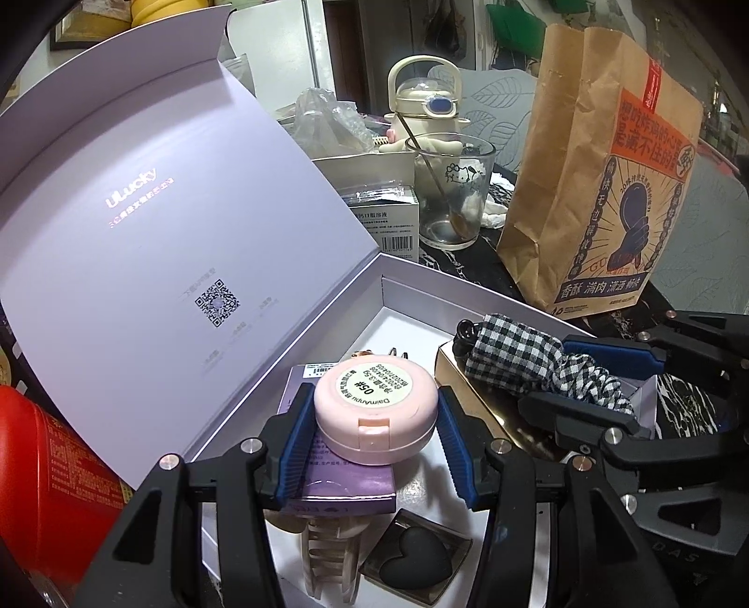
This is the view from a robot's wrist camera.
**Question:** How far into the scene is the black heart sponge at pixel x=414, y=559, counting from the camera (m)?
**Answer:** 0.10 m

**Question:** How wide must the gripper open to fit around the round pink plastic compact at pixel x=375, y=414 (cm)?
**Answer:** 5 cm

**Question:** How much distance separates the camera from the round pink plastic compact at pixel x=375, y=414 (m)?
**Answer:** 0.10 m

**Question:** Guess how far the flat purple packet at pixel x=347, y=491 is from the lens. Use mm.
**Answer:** 85 mm

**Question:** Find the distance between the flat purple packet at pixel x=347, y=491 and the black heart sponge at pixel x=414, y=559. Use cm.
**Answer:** 6 cm

